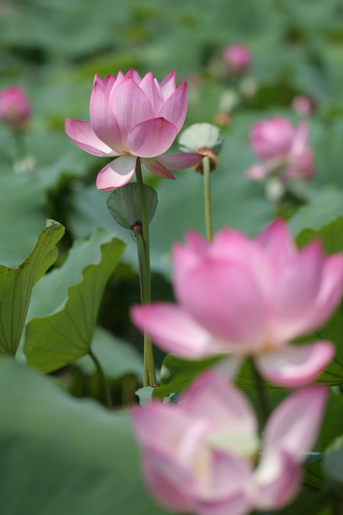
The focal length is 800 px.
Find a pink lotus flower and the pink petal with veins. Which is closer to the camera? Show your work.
Pink lotus flower: pixel (133, 125), depth ≈ 114.2 cm
Pink petal with veins: pixel (172, 329), depth ≈ 84.4 cm
Compare the depths: 84.4 < 114.2
Answer: pink petal with veins
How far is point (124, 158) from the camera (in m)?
1.188
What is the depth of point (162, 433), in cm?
80.1
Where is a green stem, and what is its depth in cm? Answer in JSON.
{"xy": [144, 275], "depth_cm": 118.1}
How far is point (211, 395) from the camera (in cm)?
80.4
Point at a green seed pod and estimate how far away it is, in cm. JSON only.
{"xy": [130, 204], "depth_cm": 118.7}
